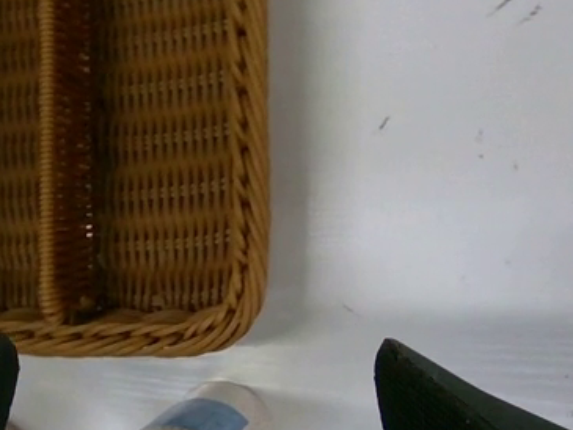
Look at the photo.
[request] Pixel (454, 350) is how far from the camera?
[reply] Looks like 31.7 centimeters.
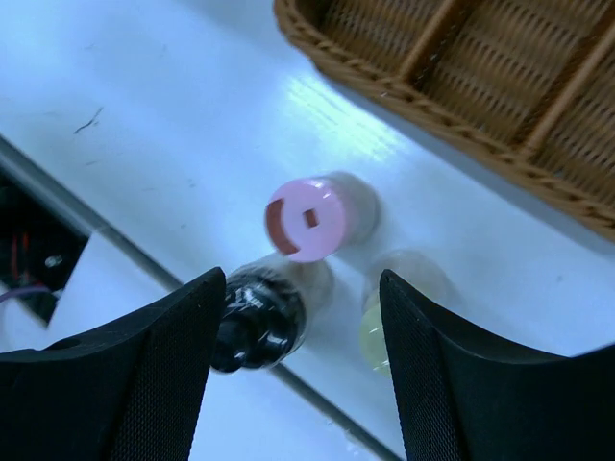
[request] Pixel (601, 303) is how far from the camera?
[reply] Looks like 26.9 centimeters.
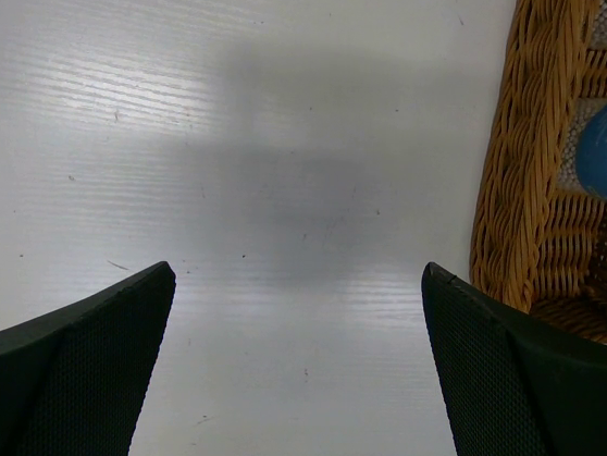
[request] Pixel (175, 115) is how far from the camera?
[reply] Looks like 24.2 centimeters.
